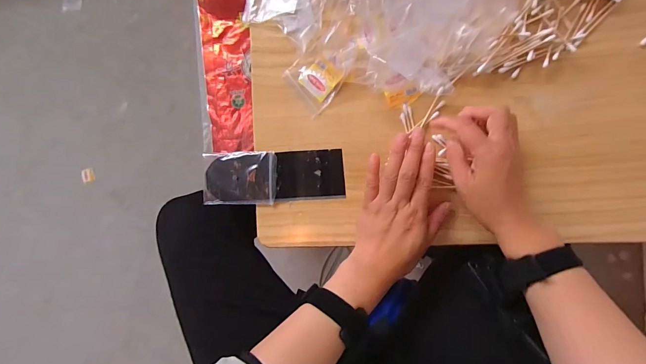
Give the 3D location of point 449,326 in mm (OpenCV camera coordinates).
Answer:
(149, 169, 383)

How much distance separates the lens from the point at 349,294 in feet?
1.079

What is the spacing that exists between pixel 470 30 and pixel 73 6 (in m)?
1.253

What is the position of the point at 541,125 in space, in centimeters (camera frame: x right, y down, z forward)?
(24.2, -6.3, 36.1)

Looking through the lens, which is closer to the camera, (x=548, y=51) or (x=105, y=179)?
(x=548, y=51)

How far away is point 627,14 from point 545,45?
0.093m

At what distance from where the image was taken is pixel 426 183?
1.144ft

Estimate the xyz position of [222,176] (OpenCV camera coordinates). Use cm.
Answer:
(-12.5, -0.6, 42.3)

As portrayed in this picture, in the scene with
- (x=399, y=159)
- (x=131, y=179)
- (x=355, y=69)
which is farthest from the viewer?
(x=131, y=179)

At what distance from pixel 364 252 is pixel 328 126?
15.6 centimetres

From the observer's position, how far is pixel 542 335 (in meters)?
0.287

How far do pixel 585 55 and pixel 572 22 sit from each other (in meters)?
0.039

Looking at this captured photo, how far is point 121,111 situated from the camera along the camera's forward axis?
1.040 m

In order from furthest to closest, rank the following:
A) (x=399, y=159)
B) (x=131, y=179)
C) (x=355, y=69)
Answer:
(x=131, y=179), (x=355, y=69), (x=399, y=159)

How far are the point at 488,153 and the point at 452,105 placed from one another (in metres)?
0.096

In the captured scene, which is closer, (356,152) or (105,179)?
(356,152)

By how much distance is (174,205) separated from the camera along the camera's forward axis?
543mm

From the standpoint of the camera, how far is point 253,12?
16.61 inches

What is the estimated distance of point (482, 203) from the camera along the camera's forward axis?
0.315m

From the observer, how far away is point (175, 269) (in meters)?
0.494

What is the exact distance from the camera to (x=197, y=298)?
1.598ft

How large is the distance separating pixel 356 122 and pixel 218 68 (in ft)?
2.363

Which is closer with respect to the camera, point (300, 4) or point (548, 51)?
point (548, 51)
